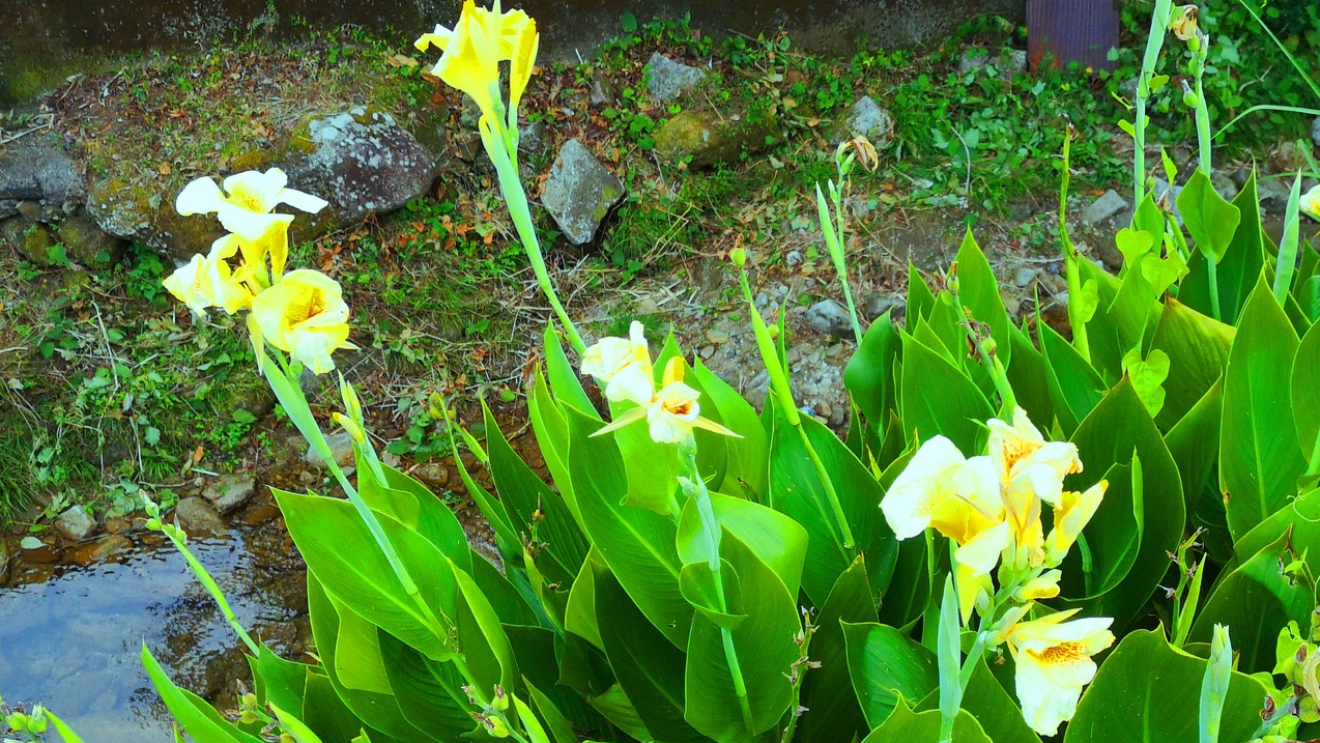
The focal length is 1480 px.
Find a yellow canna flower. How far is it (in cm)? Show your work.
Position in the image: (248, 204)
Opposite edges: (178, 196), (321, 210)
Apparent size = √((321 − 178)² + (210 − 196)²) = 144 px
Real size ≈ 12.8 cm
Distance = focal length × real size / apparent size = 1480 × 12.8 / 144 = 131.6 cm
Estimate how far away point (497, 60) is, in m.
1.45
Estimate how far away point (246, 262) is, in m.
1.36
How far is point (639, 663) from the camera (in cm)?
163.8
